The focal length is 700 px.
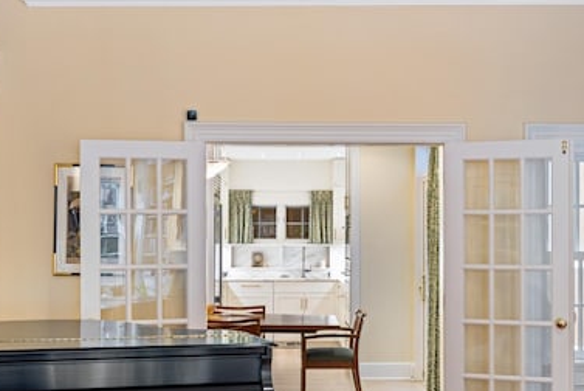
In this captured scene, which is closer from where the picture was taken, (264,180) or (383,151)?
(383,151)

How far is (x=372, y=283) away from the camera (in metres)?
7.29

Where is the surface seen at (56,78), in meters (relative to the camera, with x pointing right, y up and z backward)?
(-1.52, 0.75, -4.62)

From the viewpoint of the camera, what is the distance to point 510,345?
440 centimetres

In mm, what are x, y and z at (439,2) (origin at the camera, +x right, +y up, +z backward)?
(957, 1247, -4659)

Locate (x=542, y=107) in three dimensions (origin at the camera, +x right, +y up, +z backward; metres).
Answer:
(1.64, 0.57, -4.62)

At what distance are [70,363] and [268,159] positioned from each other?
8.06 m

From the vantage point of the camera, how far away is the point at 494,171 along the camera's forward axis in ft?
14.6

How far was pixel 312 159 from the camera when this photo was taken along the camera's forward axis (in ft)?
35.3

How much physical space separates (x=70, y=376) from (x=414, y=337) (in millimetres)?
5040

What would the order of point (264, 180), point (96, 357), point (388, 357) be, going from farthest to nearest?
point (264, 180)
point (388, 357)
point (96, 357)

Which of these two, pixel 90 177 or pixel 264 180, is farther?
pixel 264 180

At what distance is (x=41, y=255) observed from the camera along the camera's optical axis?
179 inches

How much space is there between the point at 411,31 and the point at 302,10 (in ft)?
2.36

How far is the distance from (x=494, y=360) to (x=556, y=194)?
1.11 meters

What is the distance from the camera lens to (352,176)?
7.38 metres

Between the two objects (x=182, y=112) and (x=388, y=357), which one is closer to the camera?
(x=182, y=112)

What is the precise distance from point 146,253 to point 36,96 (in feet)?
4.12

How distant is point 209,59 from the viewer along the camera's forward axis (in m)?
4.65

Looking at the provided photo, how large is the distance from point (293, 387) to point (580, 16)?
4.23 meters

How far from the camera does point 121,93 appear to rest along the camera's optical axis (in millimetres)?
4627

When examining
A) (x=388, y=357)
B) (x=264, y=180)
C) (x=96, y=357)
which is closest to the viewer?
(x=96, y=357)

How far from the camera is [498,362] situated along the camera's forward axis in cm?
441
